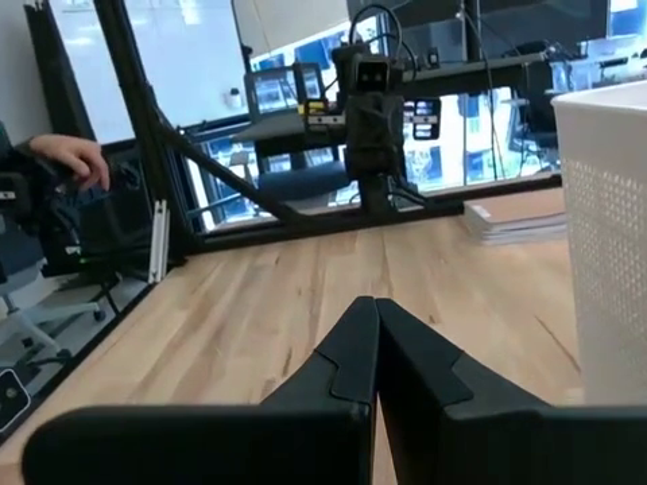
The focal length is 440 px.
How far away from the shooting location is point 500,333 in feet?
1.359

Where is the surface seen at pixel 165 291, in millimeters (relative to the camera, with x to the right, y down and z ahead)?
(-239, 74, 664)

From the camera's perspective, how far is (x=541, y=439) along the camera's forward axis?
36mm

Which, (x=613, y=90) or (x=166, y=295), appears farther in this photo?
(x=166, y=295)

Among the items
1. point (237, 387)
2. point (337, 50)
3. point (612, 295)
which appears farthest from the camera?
point (337, 50)

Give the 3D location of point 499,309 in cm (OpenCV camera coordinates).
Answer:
(18.4, 7.0, 45.0)

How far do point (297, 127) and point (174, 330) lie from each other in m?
0.787

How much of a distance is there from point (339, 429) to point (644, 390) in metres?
0.213

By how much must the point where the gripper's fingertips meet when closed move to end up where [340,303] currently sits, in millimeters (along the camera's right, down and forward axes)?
(7, 55, 416)

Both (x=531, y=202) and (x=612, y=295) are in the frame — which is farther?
(x=531, y=202)

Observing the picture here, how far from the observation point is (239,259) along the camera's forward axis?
2.419 feet

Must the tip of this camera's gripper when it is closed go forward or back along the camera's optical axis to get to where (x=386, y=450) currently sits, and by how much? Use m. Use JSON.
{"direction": "forward", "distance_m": 0.208}

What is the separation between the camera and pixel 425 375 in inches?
2.60

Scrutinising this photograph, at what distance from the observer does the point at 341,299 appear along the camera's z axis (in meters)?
0.535

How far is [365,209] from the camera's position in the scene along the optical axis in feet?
2.504

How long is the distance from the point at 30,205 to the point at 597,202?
2.845ft

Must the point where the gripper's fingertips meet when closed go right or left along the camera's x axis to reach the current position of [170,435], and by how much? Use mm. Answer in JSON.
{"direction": "left", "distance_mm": 26}

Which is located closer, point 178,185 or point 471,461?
point 471,461

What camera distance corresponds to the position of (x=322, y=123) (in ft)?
1.998

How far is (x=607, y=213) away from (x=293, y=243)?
0.598m

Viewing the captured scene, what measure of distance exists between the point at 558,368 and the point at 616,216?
0.742 feet

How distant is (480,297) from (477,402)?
0.450 meters

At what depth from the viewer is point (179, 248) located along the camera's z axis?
0.804 metres

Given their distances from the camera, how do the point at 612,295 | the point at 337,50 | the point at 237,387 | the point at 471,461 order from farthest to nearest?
1. the point at 337,50
2. the point at 237,387
3. the point at 612,295
4. the point at 471,461

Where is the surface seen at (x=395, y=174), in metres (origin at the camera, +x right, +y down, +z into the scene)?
(0.123, -0.116, 0.740)

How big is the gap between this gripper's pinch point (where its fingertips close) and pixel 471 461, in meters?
0.060

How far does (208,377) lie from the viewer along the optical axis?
1.429 feet
